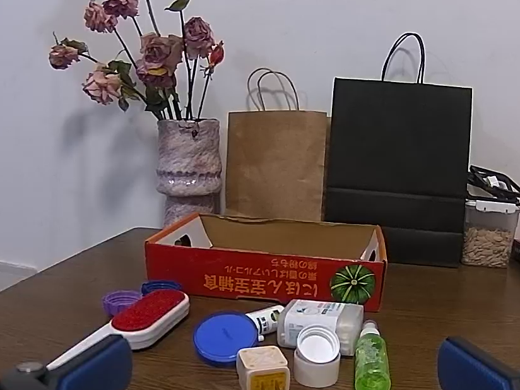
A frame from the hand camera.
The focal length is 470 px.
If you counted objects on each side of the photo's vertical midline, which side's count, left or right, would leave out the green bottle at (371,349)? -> left
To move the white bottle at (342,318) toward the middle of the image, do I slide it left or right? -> left
